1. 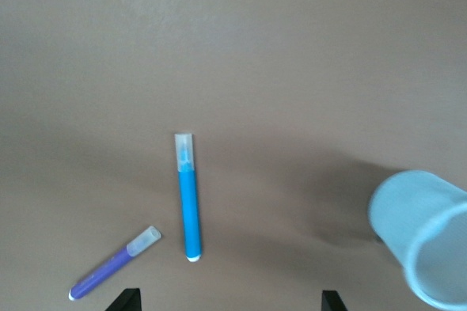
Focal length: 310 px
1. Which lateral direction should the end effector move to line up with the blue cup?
right
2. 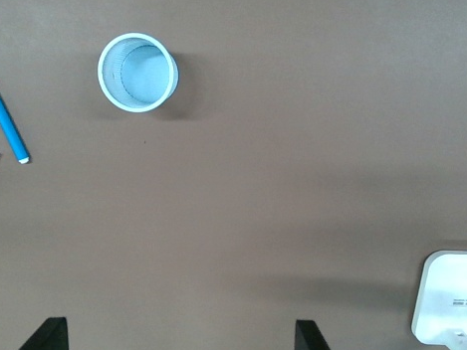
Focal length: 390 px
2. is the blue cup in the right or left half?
left
